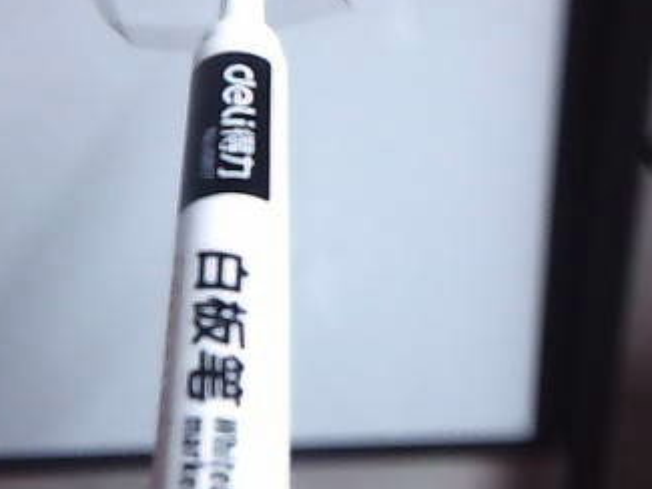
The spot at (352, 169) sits 0.411 m from the camera.
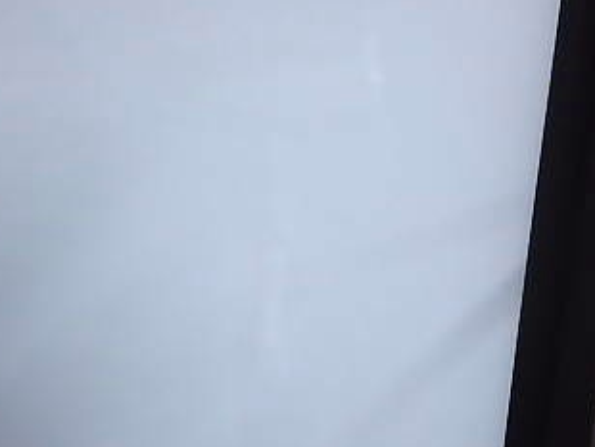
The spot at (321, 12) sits 0.353 m from the camera.
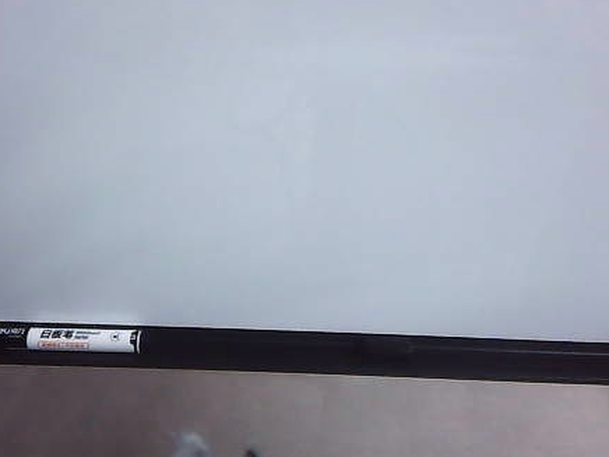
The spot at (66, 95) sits 0.366 m from the camera.
